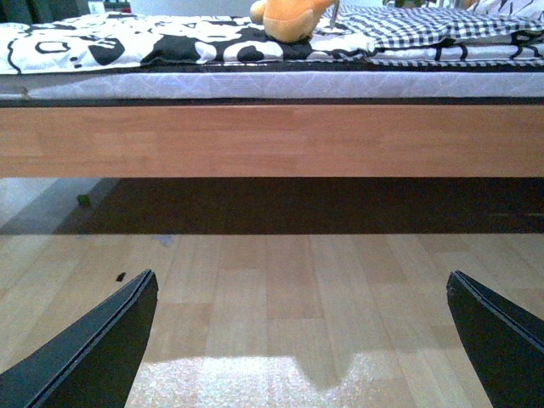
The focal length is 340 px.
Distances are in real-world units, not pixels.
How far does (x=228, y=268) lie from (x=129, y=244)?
0.32 metres

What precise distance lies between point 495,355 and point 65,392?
0.315 ft

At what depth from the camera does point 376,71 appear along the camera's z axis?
729 mm

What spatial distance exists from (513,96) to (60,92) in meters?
0.99

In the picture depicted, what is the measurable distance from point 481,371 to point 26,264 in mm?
1129

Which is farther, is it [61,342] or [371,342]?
[371,342]

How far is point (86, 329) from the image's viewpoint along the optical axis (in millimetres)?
75

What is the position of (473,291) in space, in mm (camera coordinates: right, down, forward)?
(54, 23, 90)

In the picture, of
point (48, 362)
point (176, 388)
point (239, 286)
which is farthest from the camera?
point (239, 286)

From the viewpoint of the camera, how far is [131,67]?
2.349 ft

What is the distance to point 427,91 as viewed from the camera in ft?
2.42

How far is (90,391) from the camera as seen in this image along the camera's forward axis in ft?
0.23

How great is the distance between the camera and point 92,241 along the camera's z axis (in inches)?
40.25

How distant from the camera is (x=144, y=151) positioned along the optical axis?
77.3 cm

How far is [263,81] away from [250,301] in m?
0.51

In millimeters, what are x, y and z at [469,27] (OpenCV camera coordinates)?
(463, -423, 785)

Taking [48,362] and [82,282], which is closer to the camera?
[48,362]

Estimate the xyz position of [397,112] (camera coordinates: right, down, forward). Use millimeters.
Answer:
(272, -207, 732)

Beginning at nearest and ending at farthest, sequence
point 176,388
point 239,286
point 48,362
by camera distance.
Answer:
point 48,362
point 176,388
point 239,286

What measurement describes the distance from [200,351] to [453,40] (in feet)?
2.89

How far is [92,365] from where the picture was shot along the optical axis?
0.233 feet

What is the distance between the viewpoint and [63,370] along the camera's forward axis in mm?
64

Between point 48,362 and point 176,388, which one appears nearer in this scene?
point 48,362
